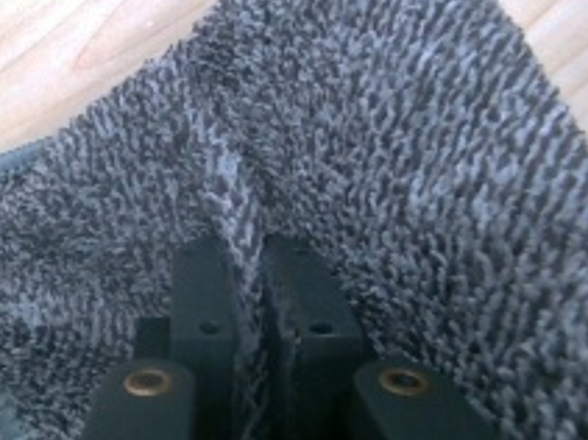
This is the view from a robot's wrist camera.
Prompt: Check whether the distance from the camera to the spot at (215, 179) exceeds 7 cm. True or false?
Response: true

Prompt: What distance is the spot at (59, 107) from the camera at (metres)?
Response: 0.149 m

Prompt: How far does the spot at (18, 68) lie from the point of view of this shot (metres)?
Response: 0.151 m

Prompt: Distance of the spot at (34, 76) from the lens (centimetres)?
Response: 15.1 cm

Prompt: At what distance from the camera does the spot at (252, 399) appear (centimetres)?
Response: 8.5 cm

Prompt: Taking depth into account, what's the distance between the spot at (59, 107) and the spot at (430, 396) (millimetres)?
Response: 120 mm

